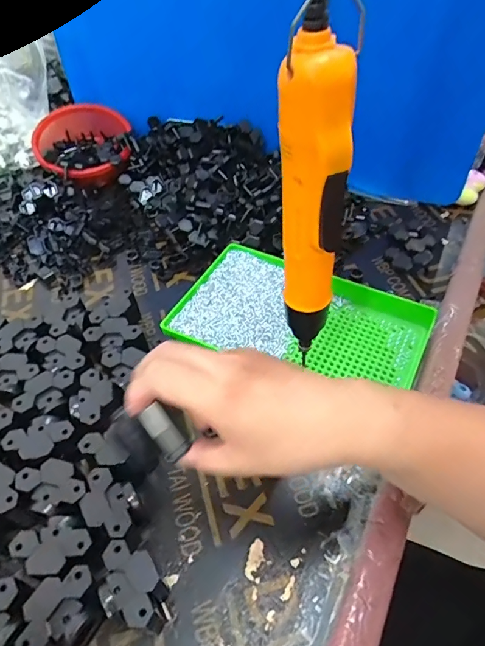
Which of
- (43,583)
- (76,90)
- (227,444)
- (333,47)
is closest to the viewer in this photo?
(333,47)

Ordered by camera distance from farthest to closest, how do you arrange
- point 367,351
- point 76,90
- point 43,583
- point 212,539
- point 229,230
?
point 76,90
point 229,230
point 367,351
point 212,539
point 43,583

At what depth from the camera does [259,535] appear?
35.2 centimetres

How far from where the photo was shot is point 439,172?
0.665 m

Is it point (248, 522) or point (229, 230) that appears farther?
point (229, 230)

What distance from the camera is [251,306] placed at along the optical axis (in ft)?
1.543

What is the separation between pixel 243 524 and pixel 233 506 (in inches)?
0.66

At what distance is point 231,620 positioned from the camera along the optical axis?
1.042ft

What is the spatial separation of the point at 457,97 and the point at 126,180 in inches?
18.13

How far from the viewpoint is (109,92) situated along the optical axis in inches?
26.48

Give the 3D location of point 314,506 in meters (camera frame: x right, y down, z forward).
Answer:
(0.060, 0.152, 0.365)

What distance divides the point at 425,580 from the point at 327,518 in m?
0.141

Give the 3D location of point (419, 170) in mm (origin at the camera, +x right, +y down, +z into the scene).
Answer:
(287, -248, 712)

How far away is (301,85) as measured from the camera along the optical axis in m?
0.199

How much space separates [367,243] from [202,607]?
457mm

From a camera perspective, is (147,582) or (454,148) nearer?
(147,582)

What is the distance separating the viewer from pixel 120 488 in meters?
0.344

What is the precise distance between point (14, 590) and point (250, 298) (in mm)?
317

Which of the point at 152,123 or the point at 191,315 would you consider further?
the point at 152,123

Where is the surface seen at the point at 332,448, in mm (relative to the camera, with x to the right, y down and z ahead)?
(51, 71, 250)

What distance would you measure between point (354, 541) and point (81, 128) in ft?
2.216

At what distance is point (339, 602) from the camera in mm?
317

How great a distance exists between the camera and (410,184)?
75.3cm
